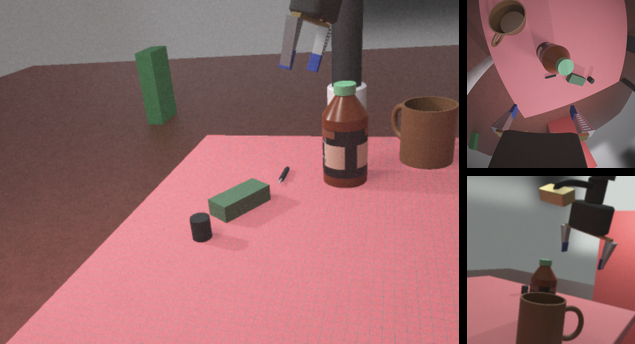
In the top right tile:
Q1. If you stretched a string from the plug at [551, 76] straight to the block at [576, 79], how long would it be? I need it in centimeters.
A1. 9.9 cm.

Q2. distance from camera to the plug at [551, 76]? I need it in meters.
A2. 0.299 m.

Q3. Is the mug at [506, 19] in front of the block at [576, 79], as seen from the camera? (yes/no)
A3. Yes.

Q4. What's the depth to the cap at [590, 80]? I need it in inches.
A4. 13.7 in.

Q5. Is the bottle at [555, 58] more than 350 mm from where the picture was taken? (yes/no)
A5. No.

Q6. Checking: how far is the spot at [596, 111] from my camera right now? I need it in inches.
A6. 87.2 in.

